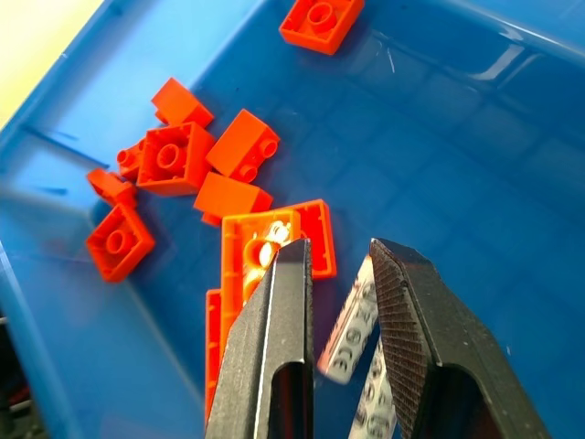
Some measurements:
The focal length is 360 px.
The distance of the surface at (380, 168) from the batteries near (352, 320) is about 6.7 cm.
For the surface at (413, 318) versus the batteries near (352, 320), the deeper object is the batteries near (352, 320).
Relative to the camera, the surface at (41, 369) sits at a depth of 12.4 cm.
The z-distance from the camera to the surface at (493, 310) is 12.8 cm.
